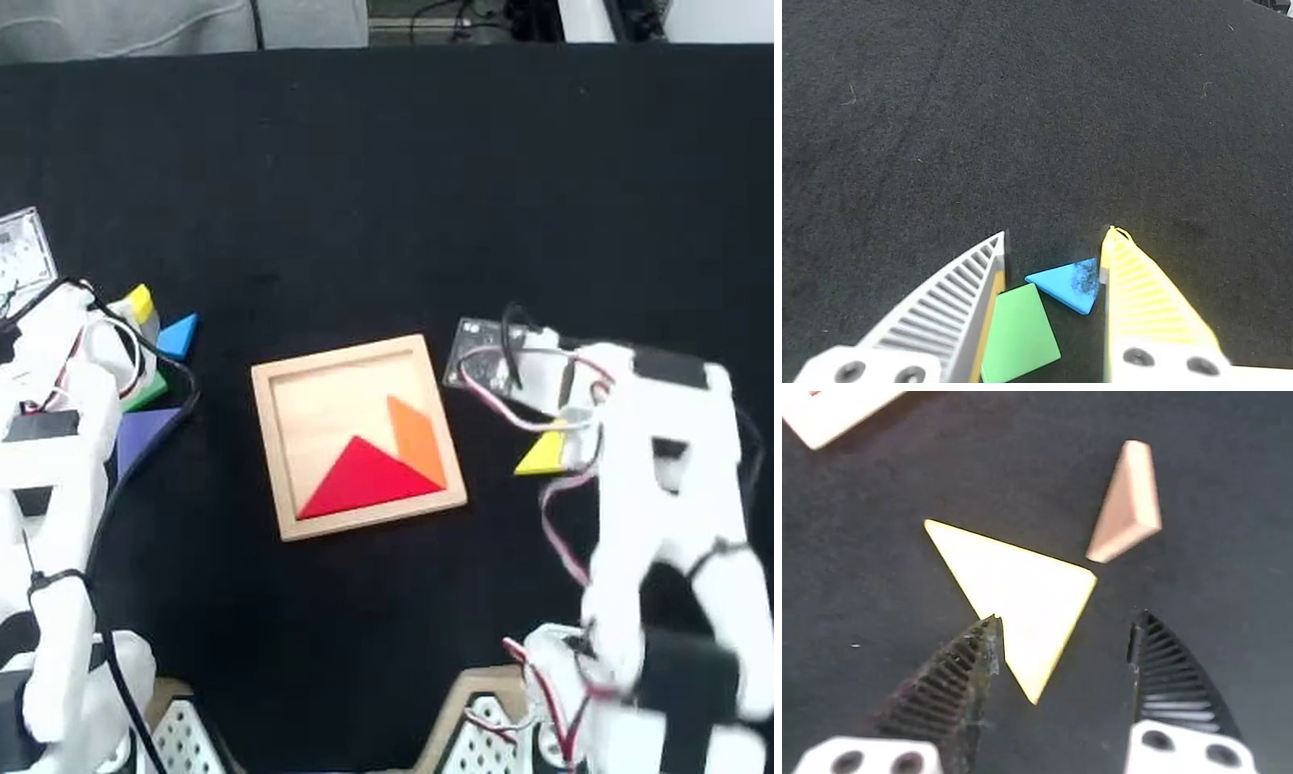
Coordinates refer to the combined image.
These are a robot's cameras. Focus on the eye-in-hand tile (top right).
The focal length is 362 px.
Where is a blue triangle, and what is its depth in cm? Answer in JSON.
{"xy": [1066, 284], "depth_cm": 17.6}
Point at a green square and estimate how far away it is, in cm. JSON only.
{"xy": [1017, 339], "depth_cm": 15.9}
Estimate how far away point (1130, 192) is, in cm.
21.0
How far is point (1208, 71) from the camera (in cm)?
25.8
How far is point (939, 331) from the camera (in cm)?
8.6
